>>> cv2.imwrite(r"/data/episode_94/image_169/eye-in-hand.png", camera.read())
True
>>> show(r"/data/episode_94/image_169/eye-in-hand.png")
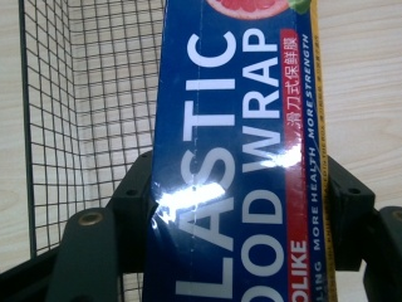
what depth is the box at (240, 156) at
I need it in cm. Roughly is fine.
Around 7 cm
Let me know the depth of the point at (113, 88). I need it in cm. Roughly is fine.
Around 25 cm
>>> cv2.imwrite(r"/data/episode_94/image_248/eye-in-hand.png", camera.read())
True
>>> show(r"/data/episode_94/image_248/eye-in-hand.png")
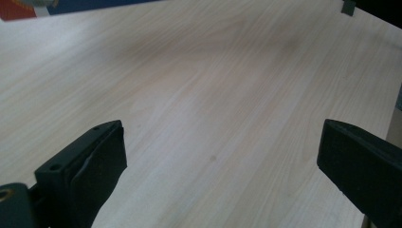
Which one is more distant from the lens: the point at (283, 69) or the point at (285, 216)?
The point at (283, 69)
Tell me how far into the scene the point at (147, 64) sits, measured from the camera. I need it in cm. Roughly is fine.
Around 25 cm
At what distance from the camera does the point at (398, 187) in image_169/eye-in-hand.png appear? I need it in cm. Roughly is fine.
Around 24 cm
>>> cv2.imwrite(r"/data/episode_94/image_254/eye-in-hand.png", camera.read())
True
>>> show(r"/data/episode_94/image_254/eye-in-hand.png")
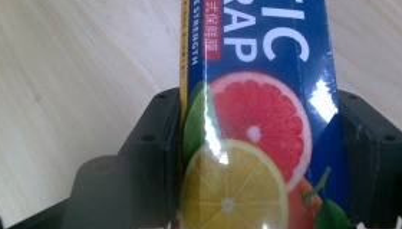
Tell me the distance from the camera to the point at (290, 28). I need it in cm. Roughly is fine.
Around 8 cm
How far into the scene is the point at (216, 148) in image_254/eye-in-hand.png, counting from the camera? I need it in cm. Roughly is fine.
Around 7 cm
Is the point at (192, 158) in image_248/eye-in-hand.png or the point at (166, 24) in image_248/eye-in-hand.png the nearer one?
The point at (192, 158) in image_248/eye-in-hand.png
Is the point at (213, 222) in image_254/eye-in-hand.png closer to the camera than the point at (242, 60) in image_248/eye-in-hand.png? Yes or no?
Yes
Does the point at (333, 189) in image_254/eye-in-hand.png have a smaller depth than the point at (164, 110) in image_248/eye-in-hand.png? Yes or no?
Yes
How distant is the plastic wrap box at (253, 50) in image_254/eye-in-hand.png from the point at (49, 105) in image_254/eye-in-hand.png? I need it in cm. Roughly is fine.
Around 21 cm
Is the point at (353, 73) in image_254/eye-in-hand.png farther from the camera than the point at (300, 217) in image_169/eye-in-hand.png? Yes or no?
Yes
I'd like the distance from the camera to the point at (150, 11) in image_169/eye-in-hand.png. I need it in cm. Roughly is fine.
Around 26 cm
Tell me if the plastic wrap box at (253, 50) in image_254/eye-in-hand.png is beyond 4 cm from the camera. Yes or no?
Yes
